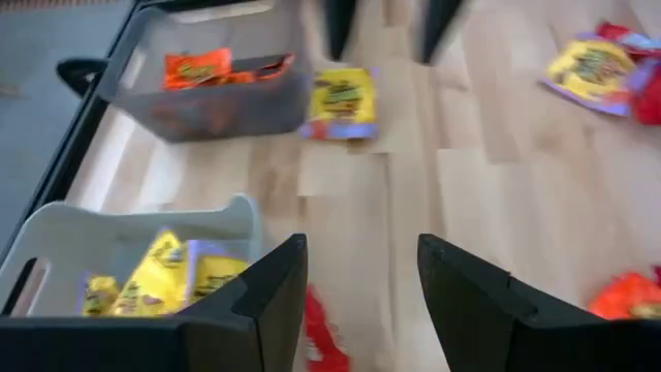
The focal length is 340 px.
which direction should the robot hand go, and how much, to face the yellow packet at (343, 107) straight on
I need it in m. -> 0.001 m to the left, 0.017 m up
Forward gap along the approach axis between gripper tips and the yellow packet at (343, 107)? I need it in m. -> about 0.251 m
